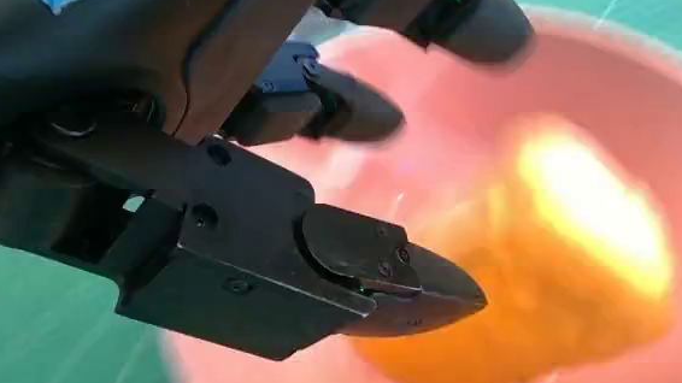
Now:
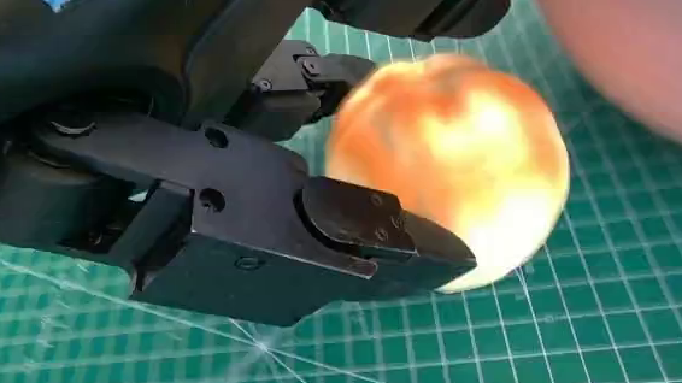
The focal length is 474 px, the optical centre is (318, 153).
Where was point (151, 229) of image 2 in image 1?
on the gripper
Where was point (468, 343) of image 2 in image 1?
out of view
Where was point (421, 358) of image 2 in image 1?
out of view
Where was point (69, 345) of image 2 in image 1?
out of view
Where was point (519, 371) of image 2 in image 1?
out of view
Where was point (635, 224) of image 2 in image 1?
out of view
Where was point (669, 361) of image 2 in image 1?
out of view
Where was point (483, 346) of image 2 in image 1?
out of view
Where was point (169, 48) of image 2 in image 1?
on the gripper
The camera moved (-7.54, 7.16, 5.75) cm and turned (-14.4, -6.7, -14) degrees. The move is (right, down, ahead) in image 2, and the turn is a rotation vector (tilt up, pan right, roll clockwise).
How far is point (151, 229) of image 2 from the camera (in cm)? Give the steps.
Match in image 1: it moves with the camera, so can't triangulate
Depth ≈ 6.9 cm
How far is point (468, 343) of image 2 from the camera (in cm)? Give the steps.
Match in image 1: out of view, so can't triangulate
Depth ≈ 14.7 cm
